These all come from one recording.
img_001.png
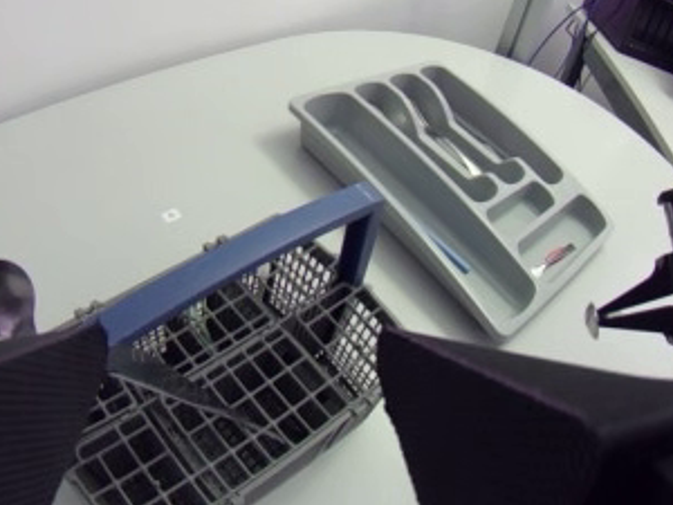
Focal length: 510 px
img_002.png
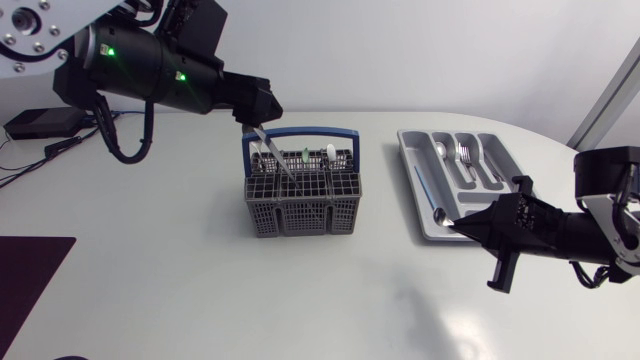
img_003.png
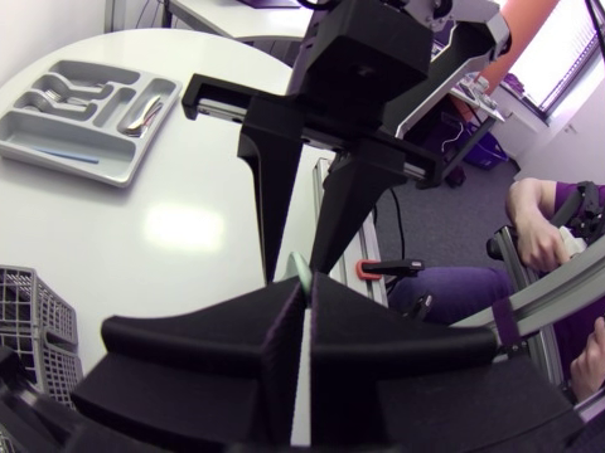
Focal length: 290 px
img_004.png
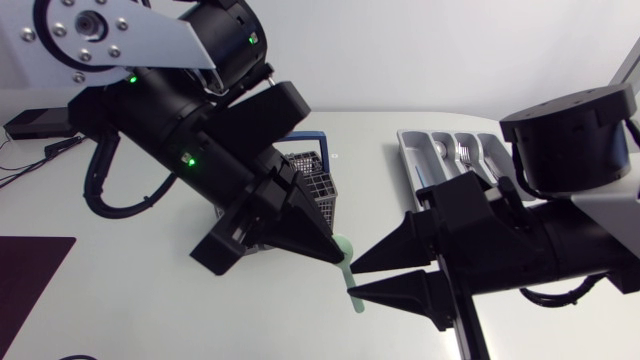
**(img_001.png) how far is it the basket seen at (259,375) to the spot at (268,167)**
33.8 centimetres

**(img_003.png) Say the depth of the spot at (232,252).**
39.4 centimetres

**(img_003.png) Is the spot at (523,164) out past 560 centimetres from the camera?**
no

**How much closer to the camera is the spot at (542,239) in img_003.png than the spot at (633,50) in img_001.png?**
76.2 centimetres

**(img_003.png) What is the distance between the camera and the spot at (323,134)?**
15.3 centimetres

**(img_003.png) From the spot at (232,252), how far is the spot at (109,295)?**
18.6 centimetres

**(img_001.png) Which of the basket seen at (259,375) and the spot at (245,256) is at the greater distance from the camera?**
the basket seen at (259,375)

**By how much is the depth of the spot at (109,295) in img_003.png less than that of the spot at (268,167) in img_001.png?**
28.6 centimetres

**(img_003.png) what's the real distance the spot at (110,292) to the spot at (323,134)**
32.9 centimetres

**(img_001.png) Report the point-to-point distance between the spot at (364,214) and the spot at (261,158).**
34.3 centimetres

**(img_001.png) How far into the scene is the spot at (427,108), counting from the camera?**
69.0 centimetres

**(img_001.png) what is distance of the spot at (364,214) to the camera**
27.6 centimetres

